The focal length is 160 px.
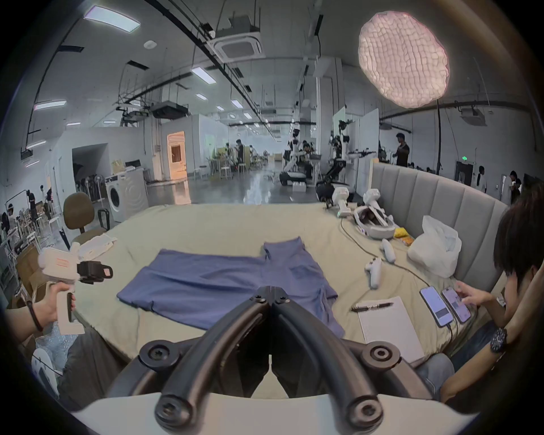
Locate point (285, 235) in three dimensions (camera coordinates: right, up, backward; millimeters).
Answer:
(60, -84, -748)

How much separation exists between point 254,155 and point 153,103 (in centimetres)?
544.4

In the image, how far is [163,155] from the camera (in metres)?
6.00

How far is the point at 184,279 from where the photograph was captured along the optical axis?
0.45 m

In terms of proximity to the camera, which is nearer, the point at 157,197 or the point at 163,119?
the point at 157,197

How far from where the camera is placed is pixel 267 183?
4579mm

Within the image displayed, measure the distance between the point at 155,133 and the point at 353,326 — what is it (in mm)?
8559

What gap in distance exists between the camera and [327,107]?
4.88 meters

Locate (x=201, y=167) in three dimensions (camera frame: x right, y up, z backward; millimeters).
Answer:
(-2972, 2124, -6143)

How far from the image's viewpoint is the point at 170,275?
1.501 ft

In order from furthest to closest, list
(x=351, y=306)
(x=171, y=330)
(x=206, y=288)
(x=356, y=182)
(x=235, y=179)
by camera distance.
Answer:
(x=235, y=179)
(x=356, y=182)
(x=206, y=288)
(x=351, y=306)
(x=171, y=330)

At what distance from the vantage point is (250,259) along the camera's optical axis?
57.0 cm

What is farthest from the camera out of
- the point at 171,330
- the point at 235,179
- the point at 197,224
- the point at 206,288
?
the point at 235,179

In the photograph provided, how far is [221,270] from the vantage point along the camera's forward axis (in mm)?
502

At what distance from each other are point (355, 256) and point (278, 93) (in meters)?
8.42

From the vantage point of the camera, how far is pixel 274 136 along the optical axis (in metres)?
6.76

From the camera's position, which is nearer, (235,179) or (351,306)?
(351,306)

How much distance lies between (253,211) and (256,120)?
284.77 inches

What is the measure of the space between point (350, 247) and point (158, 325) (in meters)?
0.73

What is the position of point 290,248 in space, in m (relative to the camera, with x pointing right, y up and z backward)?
(0.073, -0.123, -0.625)

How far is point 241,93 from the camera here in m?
5.32

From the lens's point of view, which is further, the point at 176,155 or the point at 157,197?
the point at 176,155

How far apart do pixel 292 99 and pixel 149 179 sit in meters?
7.70
